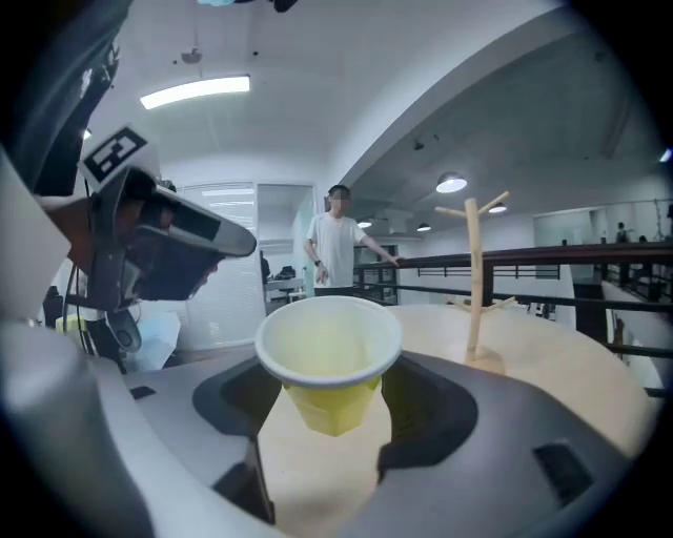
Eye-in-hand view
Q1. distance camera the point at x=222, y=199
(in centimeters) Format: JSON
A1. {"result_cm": 186.2}

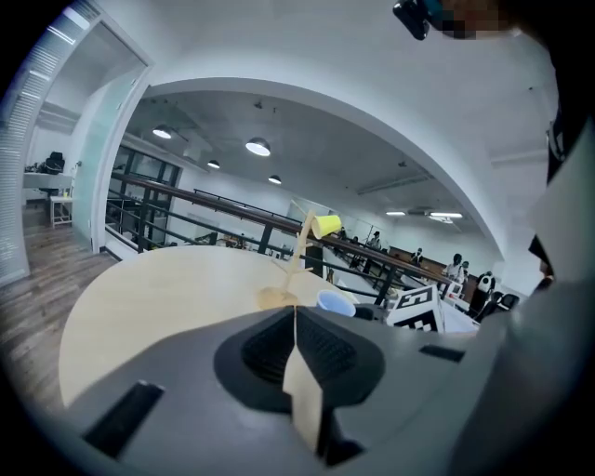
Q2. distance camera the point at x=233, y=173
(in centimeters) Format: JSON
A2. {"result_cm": 569.2}

